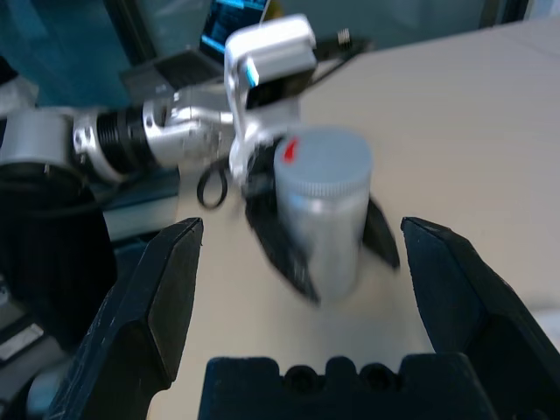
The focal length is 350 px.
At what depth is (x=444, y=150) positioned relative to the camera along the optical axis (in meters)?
0.434

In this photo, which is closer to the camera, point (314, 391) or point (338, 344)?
point (314, 391)

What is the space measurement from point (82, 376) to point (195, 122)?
0.284 m

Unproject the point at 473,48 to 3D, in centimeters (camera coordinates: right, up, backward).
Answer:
(39.9, 32.1, -68.4)

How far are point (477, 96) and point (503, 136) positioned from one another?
0.126 meters

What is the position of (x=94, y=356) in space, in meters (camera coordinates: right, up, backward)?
(-0.034, -0.028, -0.066)

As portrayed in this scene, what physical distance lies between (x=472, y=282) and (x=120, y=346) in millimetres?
81

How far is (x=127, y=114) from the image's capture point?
0.329 m

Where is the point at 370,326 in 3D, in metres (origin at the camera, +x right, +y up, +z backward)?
(0.074, -0.091, -0.266)

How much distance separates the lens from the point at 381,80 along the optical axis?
24.84 inches

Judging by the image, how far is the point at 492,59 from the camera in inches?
24.87

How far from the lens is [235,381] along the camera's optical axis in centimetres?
6.0

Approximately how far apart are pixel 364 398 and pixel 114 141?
0.332m

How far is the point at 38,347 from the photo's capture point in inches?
42.45

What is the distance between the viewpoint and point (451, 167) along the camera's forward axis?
0.405 metres

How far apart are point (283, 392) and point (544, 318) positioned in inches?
10.54

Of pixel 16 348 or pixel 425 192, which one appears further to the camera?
pixel 16 348

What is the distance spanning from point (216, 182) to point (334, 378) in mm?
401

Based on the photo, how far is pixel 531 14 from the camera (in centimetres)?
128.2

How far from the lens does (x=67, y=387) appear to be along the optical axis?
0.203 feet

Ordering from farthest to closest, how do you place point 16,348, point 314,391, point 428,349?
point 16,348 > point 428,349 > point 314,391

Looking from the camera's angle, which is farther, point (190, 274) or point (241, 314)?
point (241, 314)

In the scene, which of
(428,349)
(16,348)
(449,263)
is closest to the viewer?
(449,263)
